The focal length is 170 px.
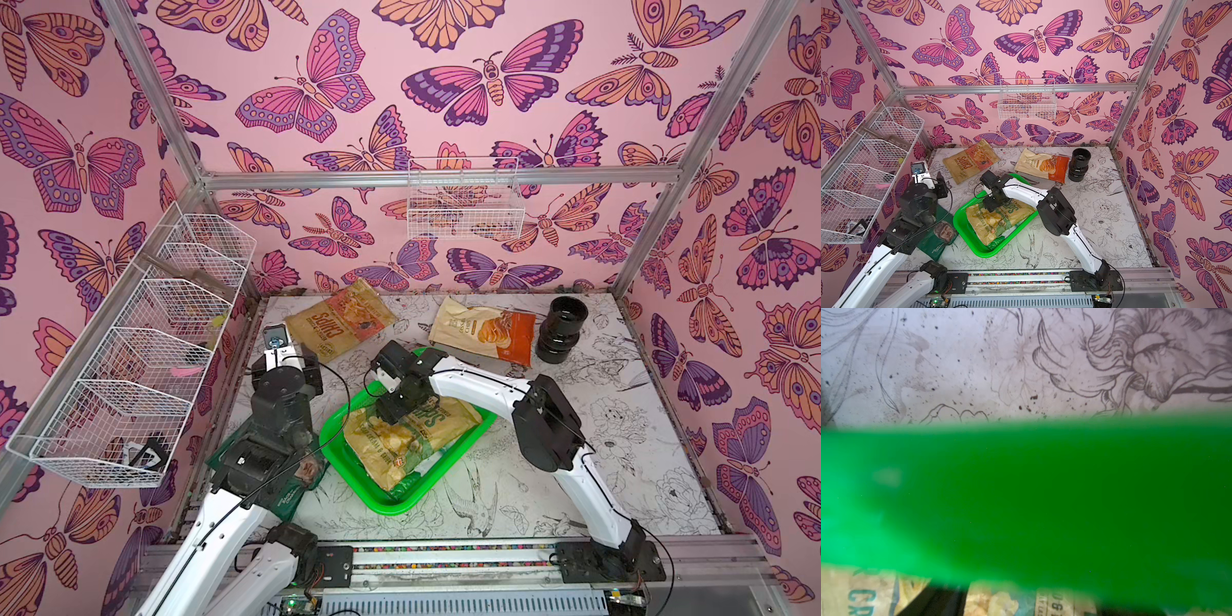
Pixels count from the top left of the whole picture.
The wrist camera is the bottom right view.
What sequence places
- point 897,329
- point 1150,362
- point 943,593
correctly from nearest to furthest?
point 943,593 → point 1150,362 → point 897,329

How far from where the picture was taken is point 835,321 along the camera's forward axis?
12.6cm

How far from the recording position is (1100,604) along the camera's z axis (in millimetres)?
84

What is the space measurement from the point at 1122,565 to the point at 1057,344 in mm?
118

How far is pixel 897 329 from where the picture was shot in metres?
0.118

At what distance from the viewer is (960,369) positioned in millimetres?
114

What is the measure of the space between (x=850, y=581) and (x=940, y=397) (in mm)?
112

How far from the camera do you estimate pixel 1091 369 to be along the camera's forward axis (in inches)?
3.86

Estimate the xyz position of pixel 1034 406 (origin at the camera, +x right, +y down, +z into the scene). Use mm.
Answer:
(5, -32, 108)

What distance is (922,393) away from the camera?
4.78 inches

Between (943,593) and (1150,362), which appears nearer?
(943,593)

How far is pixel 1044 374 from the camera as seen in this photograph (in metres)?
0.104

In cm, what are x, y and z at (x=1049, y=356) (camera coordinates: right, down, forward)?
(1.4, -5.9, 10.2)

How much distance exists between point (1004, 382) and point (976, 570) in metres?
0.105

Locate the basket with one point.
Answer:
(1029, 495)

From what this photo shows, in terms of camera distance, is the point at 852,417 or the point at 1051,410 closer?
the point at 1051,410

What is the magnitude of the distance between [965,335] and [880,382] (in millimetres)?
71

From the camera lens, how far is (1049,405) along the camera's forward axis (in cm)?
10.6
